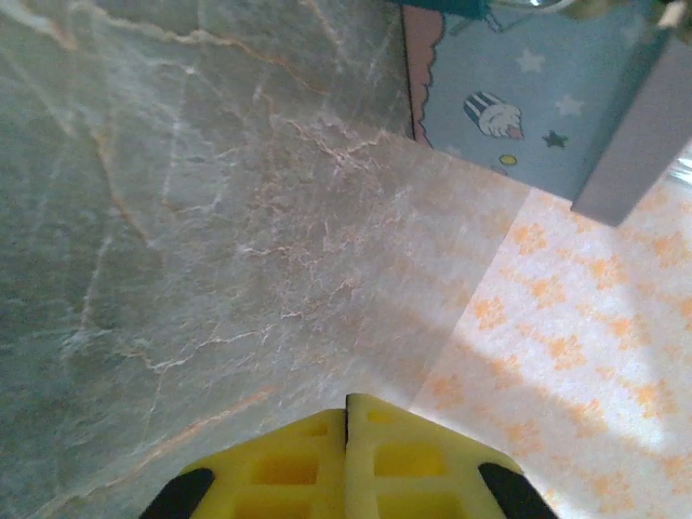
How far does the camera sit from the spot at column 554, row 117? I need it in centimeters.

11.0

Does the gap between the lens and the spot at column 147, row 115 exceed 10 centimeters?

No.

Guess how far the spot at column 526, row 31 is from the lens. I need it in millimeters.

94

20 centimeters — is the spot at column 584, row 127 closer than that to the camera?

Yes.

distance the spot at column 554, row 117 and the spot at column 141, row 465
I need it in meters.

0.138

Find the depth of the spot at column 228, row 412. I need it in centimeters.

13.4

